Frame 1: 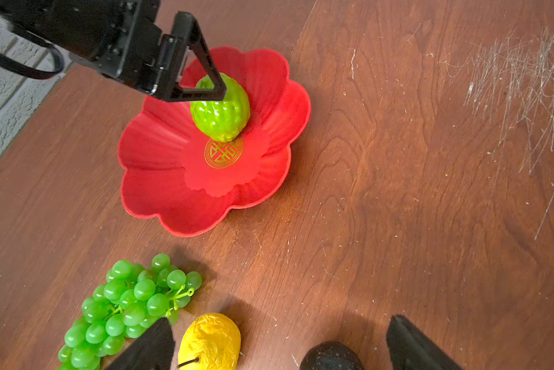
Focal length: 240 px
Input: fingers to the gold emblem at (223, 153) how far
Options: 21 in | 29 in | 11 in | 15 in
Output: 11 in
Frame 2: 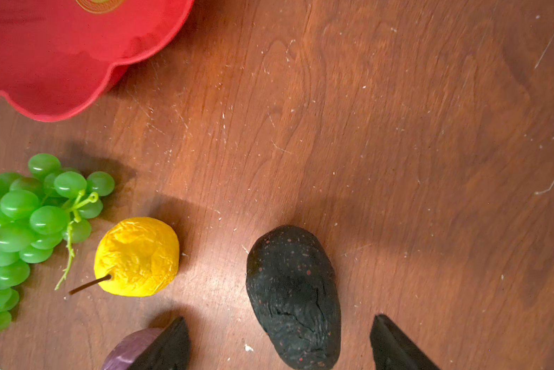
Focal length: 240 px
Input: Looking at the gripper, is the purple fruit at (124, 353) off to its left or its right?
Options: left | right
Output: left
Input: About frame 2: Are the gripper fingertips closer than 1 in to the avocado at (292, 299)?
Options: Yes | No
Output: No
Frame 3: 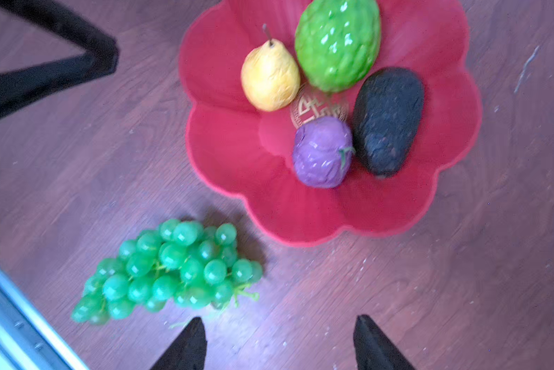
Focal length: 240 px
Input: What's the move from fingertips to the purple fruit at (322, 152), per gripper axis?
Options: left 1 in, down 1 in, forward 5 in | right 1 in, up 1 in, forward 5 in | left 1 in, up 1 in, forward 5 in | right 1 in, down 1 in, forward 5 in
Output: right 1 in, up 1 in, forward 5 in
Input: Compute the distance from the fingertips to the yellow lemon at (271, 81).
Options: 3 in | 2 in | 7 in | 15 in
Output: 7 in
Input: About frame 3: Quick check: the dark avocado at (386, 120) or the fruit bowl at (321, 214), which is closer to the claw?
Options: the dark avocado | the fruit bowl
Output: the fruit bowl
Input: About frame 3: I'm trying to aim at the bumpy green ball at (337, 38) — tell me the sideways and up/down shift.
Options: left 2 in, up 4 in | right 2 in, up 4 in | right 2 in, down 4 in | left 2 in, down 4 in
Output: right 2 in, up 4 in
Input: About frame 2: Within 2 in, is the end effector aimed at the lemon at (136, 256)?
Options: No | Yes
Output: No
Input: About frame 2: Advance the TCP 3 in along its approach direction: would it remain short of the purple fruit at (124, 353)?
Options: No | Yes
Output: No
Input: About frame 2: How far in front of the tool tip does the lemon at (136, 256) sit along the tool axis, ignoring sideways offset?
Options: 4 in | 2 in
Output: 2 in
